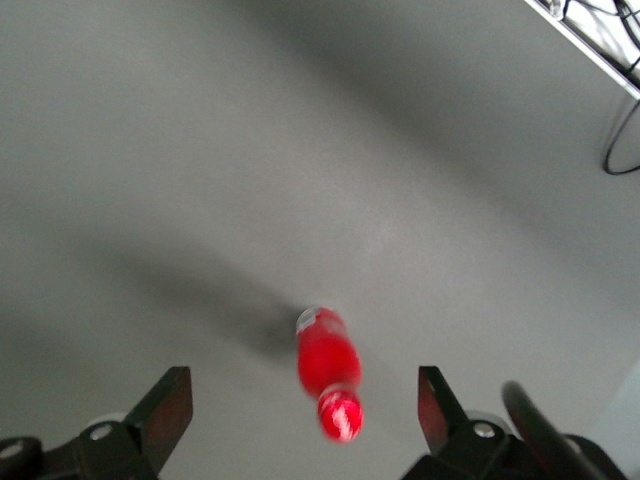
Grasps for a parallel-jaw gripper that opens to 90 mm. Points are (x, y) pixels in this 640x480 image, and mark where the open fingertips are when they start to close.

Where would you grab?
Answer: [[295, 399], [367, 375]]

